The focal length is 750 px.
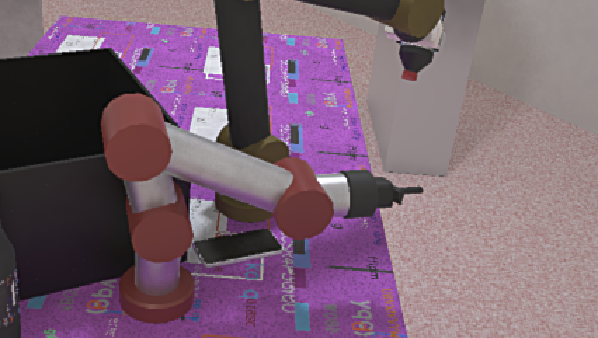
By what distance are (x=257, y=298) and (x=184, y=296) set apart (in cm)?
12.4

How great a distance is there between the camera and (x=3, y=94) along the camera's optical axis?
132.9 cm

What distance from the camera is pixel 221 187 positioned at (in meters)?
1.023

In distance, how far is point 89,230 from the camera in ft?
3.582

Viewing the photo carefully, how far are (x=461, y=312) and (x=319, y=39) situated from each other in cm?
101.5

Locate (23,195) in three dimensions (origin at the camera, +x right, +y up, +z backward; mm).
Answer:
(-377, -37, -1009)

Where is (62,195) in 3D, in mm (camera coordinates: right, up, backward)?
(-332, -38, -1040)

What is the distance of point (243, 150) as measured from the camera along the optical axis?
4.194 feet

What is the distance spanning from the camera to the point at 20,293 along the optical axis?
42.69 inches

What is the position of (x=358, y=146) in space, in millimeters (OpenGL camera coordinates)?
(128, 49, -1630)

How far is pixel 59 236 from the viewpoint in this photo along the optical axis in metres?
1.071

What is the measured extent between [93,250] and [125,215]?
7.1 centimetres

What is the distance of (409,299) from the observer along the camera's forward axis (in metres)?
2.542

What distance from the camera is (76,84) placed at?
54.83 inches

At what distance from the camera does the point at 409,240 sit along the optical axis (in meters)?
2.841
